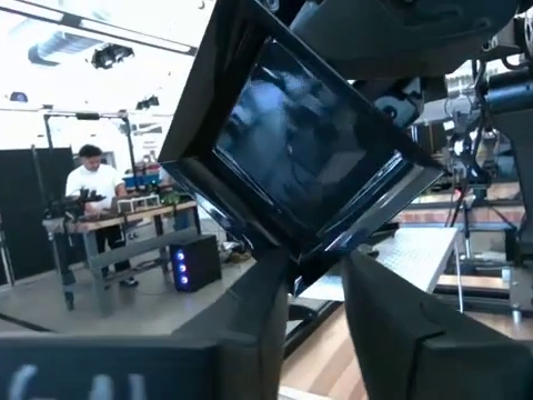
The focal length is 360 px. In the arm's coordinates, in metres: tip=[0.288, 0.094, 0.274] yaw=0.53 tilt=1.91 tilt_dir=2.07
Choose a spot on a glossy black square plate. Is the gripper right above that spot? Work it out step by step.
Glossy black square plate: pixel (300, 167)
Spot straight below the gripper: (322, 265)
Error right in the image ≈ -0.004 m
Error up in the image ≈ 0.003 m
Image right, in the arm's axes = (cos(yaw), sin(yaw)) = (cos(0.53), sin(0.53)) = (0.863, 0.506)
Image up, in the arm's axes = (-sin(yaw), cos(yaw)) = (-0.506, 0.863)
Move = error right * image right + error up * image up = -0.004 * (0.863, 0.506) + 0.003 * (-0.506, 0.863) = (-0.005, 0.001) m
Target = tip + move = (0.288, 0.094) + (-0.005, 0.001) = (0.283, 0.095) m
Distance to move = sqrt((-0.005)^2 + 0.001^2) = 0.005 m
Lined up (within 0.02 m)? 0.005 < 0.02, so yes
